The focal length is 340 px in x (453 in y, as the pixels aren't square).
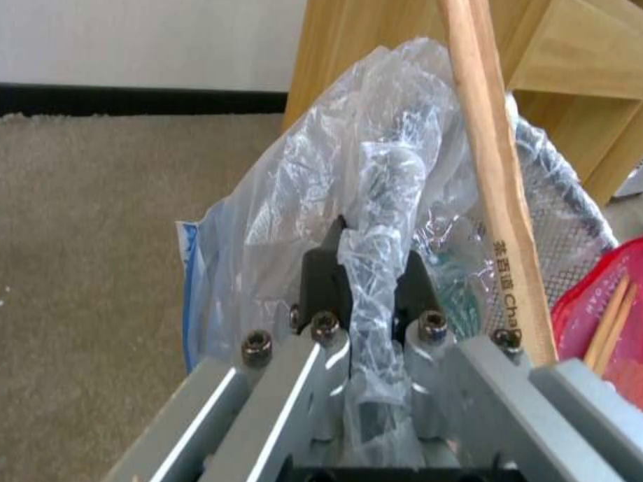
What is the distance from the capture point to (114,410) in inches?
16.37

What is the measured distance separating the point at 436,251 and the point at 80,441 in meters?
0.435

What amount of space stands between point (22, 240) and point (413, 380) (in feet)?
2.068

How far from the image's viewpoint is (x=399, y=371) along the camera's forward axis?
100mm

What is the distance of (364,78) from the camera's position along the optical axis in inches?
6.15

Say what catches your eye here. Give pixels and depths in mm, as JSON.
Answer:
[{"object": "plastic bag", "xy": [326, 195], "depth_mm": 153}]

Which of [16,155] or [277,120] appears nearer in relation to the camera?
[16,155]

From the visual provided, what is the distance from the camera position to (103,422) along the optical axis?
0.405m

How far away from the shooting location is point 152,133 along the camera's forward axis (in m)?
0.752

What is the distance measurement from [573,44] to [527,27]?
0.318 ft

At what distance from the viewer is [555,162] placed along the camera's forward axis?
16.9 cm

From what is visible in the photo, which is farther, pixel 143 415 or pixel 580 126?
pixel 580 126

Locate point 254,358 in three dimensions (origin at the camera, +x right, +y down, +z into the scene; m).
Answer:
(-0.018, 0.024, 0.092)

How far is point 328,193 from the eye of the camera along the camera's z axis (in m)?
0.153

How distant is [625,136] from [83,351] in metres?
1.094

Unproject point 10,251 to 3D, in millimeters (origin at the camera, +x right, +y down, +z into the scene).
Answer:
(-454, 12, 493)

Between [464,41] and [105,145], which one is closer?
[464,41]

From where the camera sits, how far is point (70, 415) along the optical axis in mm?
399
